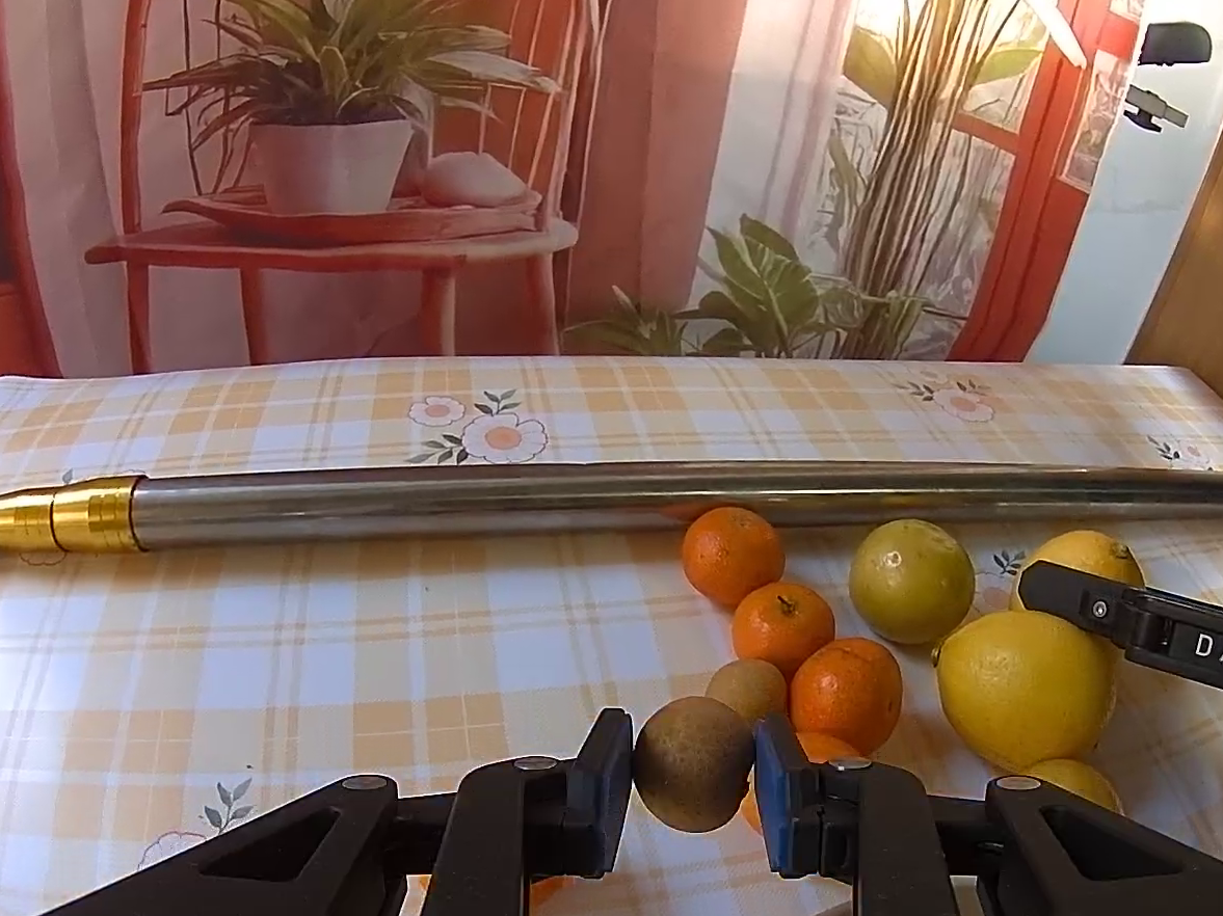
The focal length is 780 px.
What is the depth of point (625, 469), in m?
0.293
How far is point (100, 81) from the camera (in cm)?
42.6
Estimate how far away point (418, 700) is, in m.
0.235
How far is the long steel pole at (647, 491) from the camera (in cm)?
30.0
